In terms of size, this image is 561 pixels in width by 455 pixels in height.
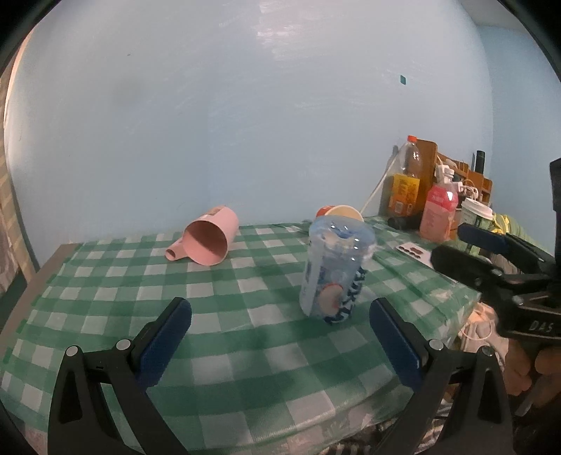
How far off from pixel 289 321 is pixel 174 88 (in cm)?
44.3

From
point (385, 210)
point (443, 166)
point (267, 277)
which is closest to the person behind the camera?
point (267, 277)

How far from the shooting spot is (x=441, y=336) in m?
0.190

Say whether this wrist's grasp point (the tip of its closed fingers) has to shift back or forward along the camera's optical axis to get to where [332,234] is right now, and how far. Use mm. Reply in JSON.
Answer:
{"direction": "forward", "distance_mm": 69}

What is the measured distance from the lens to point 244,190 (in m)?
0.453

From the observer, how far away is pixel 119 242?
35.3 centimetres

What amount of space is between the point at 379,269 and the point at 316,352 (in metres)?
0.211

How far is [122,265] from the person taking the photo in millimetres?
287

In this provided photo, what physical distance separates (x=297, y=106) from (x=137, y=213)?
1.350 feet

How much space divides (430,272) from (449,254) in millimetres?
294

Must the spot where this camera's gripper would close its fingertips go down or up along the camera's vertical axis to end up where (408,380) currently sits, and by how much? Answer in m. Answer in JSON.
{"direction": "down", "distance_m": 0.020}

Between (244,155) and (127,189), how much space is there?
0.842 ft

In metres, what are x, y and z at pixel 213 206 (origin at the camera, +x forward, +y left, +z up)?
(0.440, 0.135, 0.062)

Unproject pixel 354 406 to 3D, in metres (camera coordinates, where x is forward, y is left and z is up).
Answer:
(0.131, -0.065, -0.145)

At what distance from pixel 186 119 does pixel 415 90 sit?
2.377 feet

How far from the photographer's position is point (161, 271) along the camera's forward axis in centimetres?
29.0

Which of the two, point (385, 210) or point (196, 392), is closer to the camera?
point (196, 392)

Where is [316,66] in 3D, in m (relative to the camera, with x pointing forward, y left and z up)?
(0.382, -0.092, 0.395)

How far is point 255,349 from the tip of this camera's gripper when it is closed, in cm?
9.8

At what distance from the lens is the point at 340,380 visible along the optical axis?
0.517ft

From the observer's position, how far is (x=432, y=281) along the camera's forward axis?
0.300 meters

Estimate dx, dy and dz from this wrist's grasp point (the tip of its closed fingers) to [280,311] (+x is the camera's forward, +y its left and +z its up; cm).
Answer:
(11.3, -0.4, -5.4)

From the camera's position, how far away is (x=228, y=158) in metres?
0.411

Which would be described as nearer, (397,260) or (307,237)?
(397,260)

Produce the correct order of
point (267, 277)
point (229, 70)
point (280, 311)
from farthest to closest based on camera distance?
point (229, 70) > point (267, 277) > point (280, 311)

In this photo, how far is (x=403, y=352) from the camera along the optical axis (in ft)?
0.219
